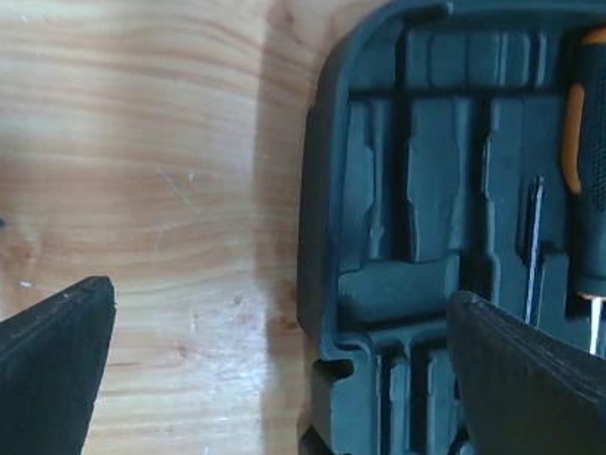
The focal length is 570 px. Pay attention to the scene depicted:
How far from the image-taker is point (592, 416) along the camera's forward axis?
0.080 metres

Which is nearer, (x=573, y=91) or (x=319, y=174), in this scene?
(x=319, y=174)

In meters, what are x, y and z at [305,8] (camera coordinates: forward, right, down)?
(0.182, 0.001, -0.070)

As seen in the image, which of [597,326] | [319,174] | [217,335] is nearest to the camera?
[319,174]

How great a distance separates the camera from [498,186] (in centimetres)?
19.2

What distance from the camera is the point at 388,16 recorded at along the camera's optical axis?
16.2 centimetres

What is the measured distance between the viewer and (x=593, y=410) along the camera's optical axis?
0.260 ft

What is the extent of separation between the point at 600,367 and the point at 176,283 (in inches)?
5.03

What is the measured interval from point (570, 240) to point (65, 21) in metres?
0.185

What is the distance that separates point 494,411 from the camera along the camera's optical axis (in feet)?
0.378

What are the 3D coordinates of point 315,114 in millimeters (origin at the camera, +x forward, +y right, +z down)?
(174, 4, -34)

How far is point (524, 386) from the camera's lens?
101 mm

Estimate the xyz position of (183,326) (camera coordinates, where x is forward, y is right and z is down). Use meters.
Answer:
(0.189, -0.040, 0.033)

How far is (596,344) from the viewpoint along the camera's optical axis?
22.5 centimetres

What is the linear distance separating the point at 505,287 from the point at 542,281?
0.053 ft

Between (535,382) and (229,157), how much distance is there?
11.7 centimetres

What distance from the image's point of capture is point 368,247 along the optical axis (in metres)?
0.185

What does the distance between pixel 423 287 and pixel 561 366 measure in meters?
0.107

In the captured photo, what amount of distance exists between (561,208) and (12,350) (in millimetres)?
187

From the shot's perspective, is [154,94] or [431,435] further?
[431,435]

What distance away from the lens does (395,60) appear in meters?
0.178

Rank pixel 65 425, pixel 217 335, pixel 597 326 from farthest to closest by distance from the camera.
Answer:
pixel 597 326 > pixel 217 335 > pixel 65 425

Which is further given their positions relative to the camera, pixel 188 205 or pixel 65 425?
pixel 188 205
